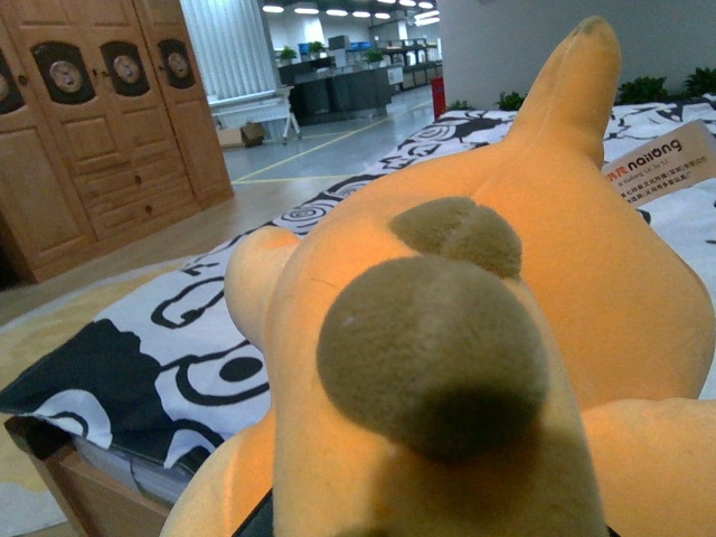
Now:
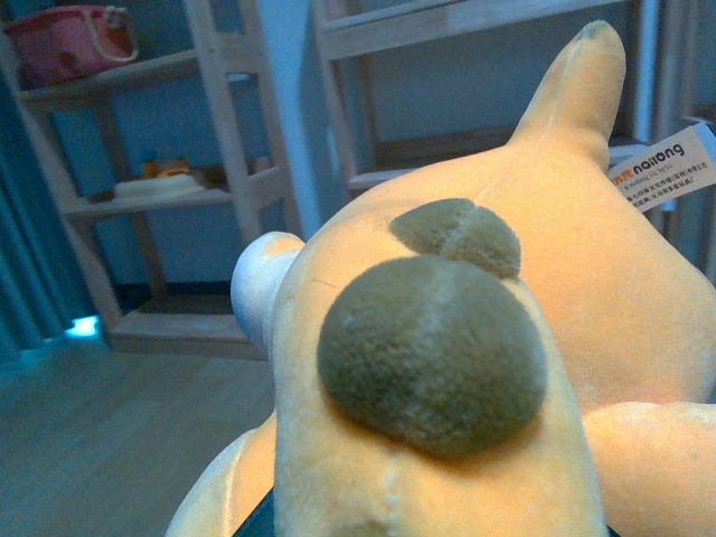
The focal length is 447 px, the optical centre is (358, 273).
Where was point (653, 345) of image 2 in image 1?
moved
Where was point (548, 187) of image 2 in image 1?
moved
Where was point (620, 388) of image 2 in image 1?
moved
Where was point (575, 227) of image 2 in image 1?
moved
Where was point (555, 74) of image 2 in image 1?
moved
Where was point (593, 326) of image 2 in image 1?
moved
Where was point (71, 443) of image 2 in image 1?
hidden
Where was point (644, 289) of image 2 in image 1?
moved
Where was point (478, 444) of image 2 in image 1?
on the gripper
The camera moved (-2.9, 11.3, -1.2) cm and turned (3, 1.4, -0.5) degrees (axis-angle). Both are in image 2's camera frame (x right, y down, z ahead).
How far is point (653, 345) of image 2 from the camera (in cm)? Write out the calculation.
In image 1: it moved, so can't triangulate
Depth ≈ 11.2 cm
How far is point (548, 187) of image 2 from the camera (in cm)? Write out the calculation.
In image 1: it moved, so can't triangulate
Depth ≈ 12.9 cm
